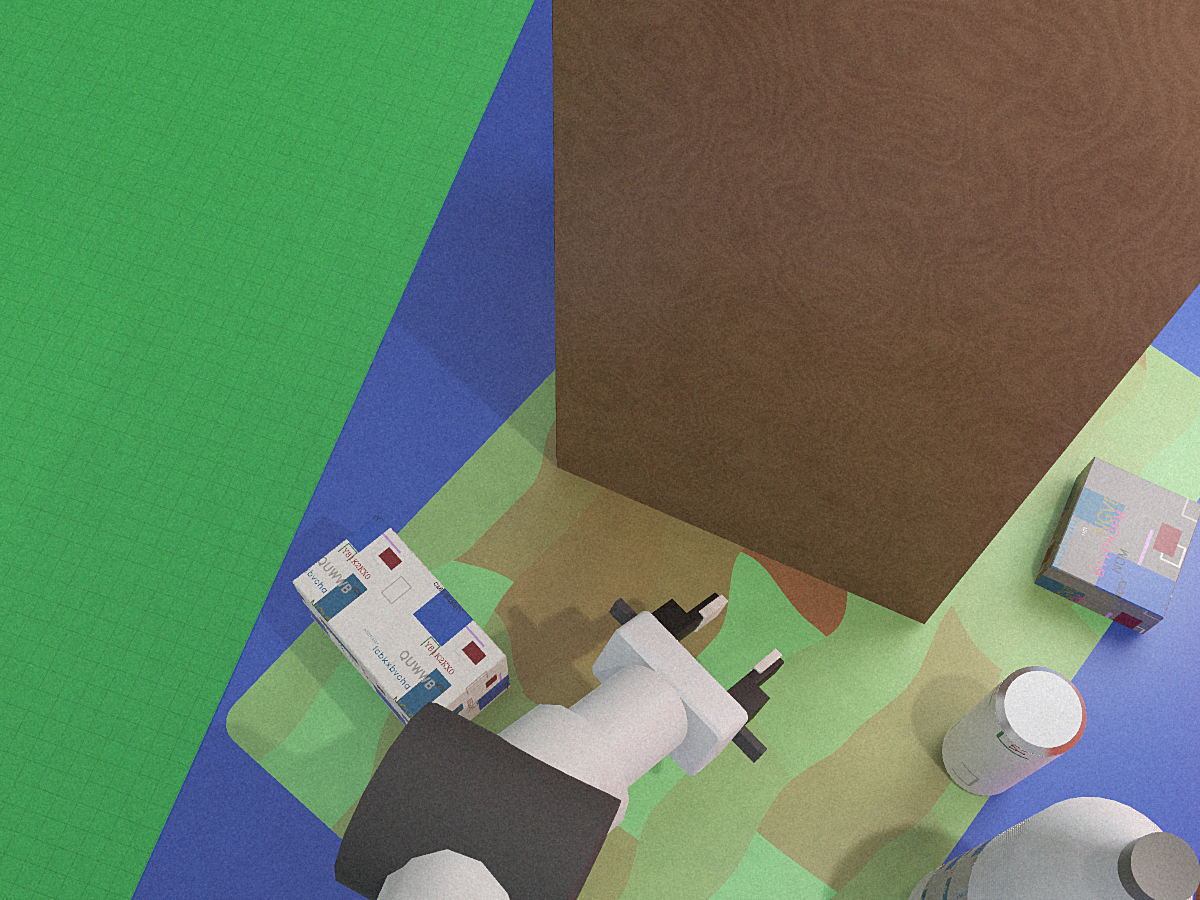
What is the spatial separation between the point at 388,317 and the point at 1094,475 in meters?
1.20

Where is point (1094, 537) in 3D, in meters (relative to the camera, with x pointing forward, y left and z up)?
(0.955, -0.339, -0.060)

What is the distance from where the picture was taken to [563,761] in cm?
69.3

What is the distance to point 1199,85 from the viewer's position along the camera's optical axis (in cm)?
46.6

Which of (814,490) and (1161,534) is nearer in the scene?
(814,490)

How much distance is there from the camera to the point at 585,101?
618mm

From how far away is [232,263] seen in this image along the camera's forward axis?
199.5cm

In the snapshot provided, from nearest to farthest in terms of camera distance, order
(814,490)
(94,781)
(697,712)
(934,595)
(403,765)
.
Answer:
(403,765)
(697,712)
(814,490)
(934,595)
(94,781)

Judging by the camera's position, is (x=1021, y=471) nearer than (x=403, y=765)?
No

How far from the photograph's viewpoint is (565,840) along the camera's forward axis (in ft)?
2.12

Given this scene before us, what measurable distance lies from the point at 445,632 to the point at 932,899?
334 mm

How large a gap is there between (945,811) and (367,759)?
38.2 cm

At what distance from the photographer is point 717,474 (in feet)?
2.95

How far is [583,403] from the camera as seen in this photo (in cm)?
89.4

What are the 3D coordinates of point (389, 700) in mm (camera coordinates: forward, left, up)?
(890, 134, -160)

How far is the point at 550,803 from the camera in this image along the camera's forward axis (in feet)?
2.16

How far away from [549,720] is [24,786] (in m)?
1.21
